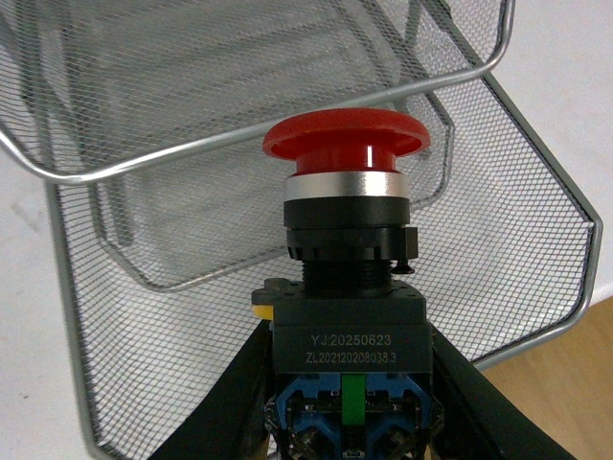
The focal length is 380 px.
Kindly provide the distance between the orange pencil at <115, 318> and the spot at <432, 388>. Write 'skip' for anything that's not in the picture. skip
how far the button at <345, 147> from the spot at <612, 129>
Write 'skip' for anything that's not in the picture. approx. 34.3 centimeters
